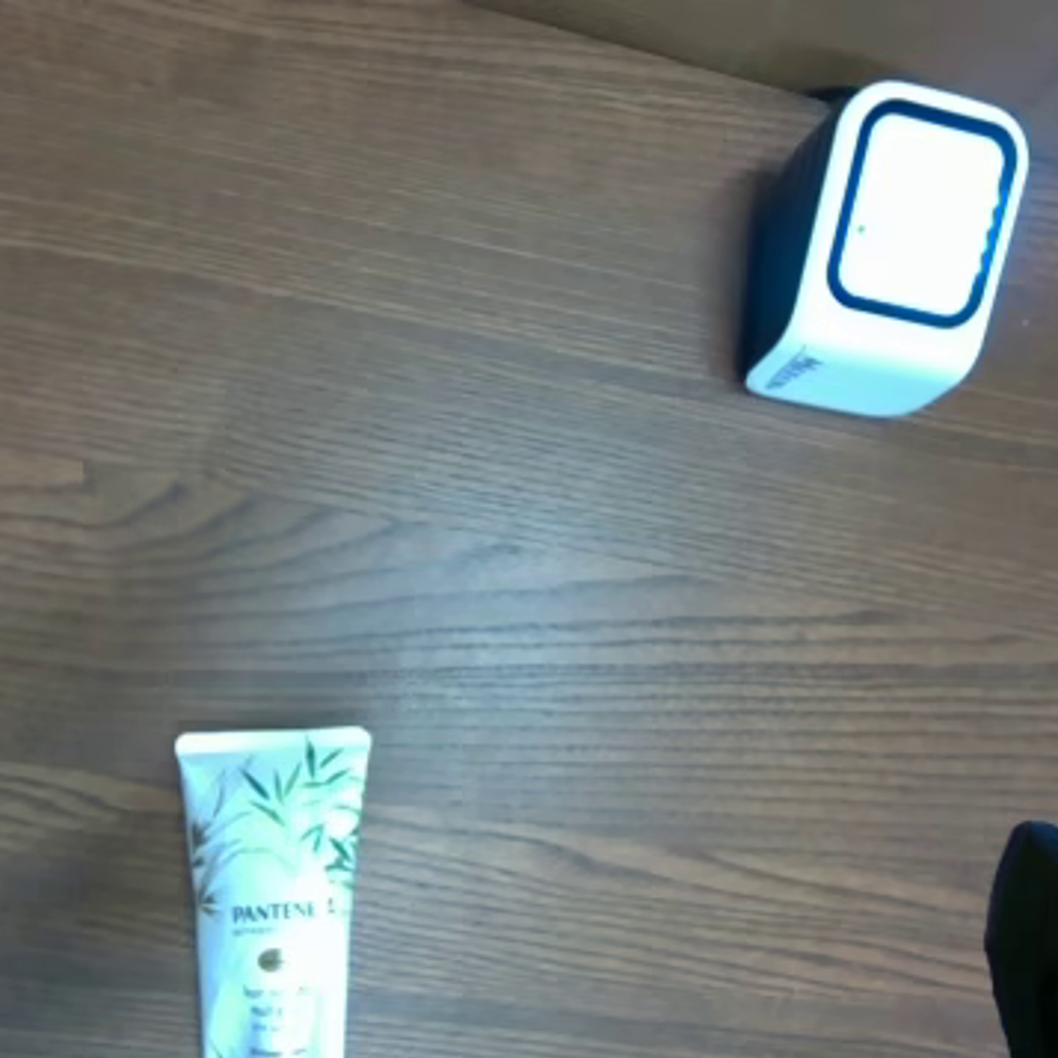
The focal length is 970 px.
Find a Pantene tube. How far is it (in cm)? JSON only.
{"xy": [274, 780], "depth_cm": 38.4}
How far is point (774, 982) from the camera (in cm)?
42.1
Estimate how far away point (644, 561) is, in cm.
43.7
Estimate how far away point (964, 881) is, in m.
0.445
